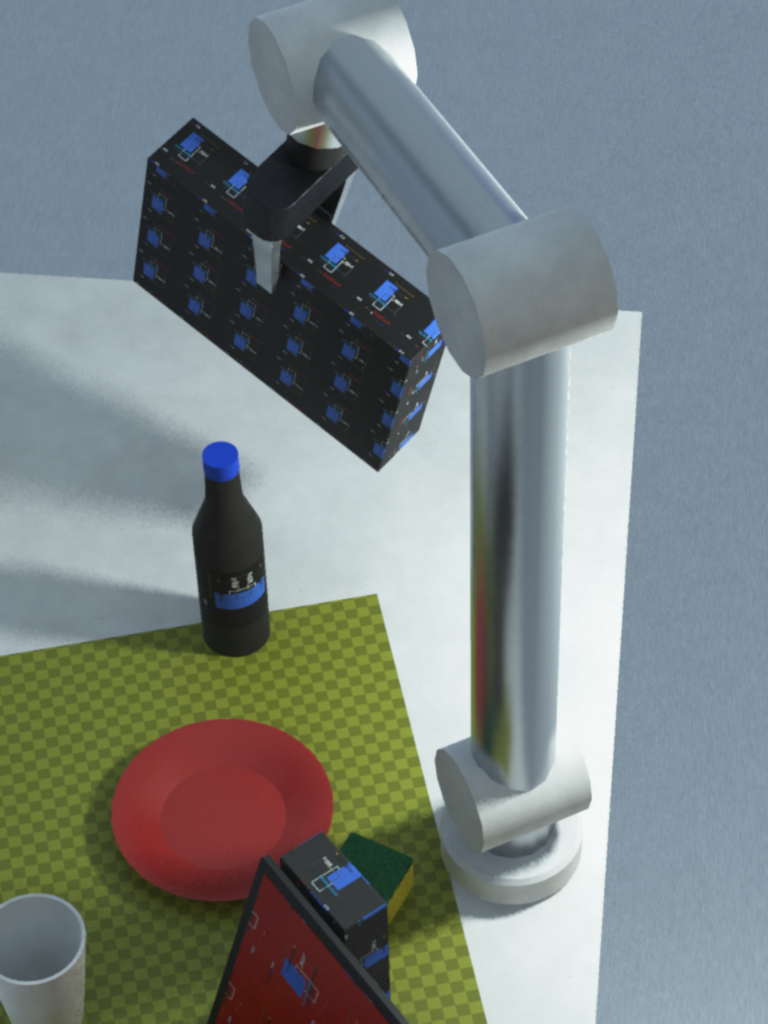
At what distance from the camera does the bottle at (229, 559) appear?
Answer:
2.4 m
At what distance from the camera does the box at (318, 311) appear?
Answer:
2.3 m
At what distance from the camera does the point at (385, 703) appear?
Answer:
2.4 m
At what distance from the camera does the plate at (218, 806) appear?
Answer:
2.3 m
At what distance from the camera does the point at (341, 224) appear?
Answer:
3.9 m
